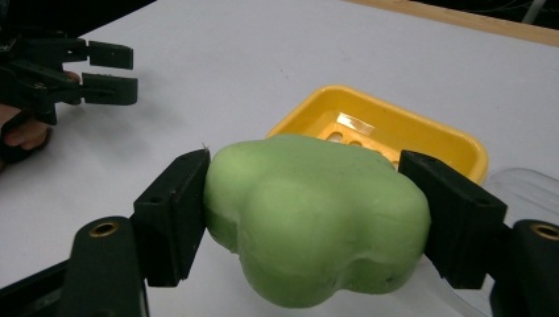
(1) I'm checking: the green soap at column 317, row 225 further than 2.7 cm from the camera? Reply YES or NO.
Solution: YES.
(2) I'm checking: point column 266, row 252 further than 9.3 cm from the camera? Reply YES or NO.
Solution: NO.
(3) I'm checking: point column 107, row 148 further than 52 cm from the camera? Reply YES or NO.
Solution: NO.
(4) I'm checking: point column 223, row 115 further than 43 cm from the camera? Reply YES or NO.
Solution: NO.
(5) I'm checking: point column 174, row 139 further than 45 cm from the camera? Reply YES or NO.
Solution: NO.
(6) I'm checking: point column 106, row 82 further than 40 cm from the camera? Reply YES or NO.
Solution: NO.
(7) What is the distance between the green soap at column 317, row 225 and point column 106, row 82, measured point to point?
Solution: Approximately 24.1 cm.
